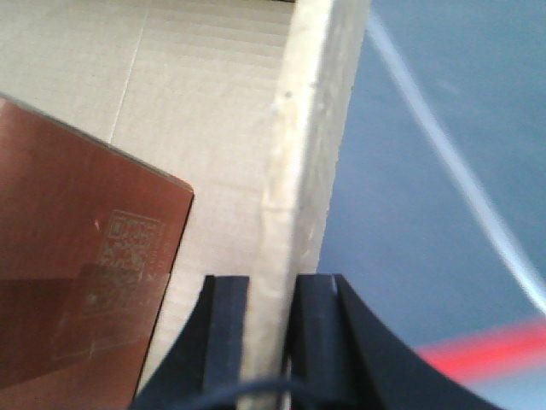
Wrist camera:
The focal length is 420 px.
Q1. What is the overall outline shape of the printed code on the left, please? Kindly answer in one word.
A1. Square

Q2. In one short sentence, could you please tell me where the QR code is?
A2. The QR code is on the reddish-brown item at the left.

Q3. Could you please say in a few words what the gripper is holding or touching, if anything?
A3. The edge of a cardboard piece

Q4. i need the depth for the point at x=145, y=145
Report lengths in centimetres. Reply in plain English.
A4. The camera sees the point at x=145, y=145 at a depth of 26.9 centimetres.

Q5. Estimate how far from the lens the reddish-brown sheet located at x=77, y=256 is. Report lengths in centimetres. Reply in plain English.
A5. Seen from the camera, the reddish-brown sheet located at x=77, y=256 lies at a depth of 15.3 centimetres.

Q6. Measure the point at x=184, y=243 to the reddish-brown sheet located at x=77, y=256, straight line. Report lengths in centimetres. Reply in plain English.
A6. In the real scene, the point at x=184, y=243 and the reddish-brown sheet located at x=77, y=256 are separated by 8.4 centimetres, point to point.

